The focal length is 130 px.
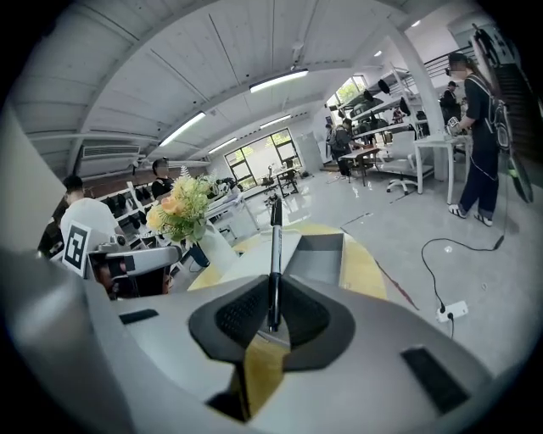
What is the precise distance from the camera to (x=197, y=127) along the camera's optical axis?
2.769m

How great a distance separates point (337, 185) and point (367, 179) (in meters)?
0.748

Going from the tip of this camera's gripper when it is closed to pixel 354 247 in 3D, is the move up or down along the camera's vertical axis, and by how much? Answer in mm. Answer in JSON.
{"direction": "down", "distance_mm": 32}

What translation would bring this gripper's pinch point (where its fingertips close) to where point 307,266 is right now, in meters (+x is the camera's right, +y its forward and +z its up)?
(0.088, 0.193, -0.078)

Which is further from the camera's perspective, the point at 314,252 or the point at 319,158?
the point at 319,158

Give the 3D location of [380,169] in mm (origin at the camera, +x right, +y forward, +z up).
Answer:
(2216, 2151, 934)

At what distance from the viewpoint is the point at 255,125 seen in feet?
13.799

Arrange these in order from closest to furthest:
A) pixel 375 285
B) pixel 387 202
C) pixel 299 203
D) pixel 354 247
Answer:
pixel 375 285, pixel 354 247, pixel 387 202, pixel 299 203

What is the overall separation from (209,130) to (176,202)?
441.7 cm

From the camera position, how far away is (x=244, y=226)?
2917mm

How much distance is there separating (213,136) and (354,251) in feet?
16.709

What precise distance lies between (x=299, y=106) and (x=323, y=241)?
16.294 feet

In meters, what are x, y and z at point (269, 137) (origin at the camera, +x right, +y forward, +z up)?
(-0.221, 4.452, 2.937)

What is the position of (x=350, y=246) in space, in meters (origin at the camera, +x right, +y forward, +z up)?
(0.198, 0.300, -0.084)

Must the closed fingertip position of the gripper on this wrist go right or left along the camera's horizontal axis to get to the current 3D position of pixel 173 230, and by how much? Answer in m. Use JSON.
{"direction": "left", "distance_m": 0.191}

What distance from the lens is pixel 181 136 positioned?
2724 mm

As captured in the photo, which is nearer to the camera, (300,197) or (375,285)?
(375,285)

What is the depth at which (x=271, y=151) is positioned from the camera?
461.9 cm

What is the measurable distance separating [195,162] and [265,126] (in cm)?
296.4

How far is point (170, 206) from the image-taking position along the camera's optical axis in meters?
0.194

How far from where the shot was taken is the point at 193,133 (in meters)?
2.961

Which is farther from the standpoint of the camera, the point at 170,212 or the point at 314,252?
the point at 314,252

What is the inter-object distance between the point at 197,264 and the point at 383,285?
8.846 ft

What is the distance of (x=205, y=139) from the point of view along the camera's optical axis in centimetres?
373.7

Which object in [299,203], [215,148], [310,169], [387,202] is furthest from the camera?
[310,169]

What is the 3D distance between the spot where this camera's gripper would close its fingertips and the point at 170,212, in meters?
0.212

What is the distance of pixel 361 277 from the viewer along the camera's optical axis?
217mm
